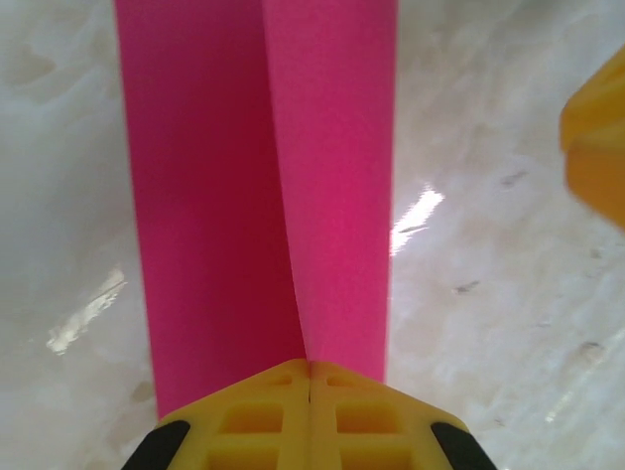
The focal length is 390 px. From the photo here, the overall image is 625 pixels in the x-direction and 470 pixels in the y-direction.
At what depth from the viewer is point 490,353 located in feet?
0.639

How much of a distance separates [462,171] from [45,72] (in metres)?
0.157

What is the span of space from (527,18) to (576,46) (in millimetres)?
30

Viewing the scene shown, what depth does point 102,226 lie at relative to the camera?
0.432ft

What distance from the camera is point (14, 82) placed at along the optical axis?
0.117 meters

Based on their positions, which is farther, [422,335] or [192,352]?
[422,335]

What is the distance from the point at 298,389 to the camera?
0.246ft

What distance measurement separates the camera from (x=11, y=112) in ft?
0.387

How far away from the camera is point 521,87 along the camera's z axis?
169 millimetres

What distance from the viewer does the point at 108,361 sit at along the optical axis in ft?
0.464

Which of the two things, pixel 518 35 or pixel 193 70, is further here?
pixel 518 35

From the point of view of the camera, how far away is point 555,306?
201mm

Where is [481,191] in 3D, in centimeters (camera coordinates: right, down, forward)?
(7.5, -1.9, 17.4)

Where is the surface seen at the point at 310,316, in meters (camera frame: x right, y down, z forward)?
(-0.001, 0.034, 0.161)

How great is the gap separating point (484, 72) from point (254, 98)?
0.097 metres

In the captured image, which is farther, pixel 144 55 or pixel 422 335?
pixel 422 335

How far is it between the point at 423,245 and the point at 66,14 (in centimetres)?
15.2

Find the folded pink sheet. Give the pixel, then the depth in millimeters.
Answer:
[245,195], 144 millimeters

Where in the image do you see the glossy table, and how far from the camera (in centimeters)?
(493, 294), 18.7 centimeters
